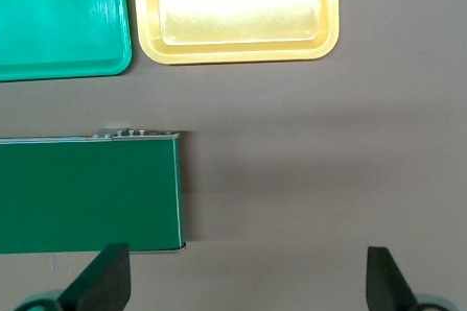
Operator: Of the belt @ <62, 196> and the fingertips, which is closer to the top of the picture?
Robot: the belt @ <62, 196>
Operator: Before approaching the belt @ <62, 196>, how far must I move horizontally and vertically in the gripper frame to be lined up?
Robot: left by 26.5 cm, then down by 9.4 cm
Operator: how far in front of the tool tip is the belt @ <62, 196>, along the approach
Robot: about 34.8 cm
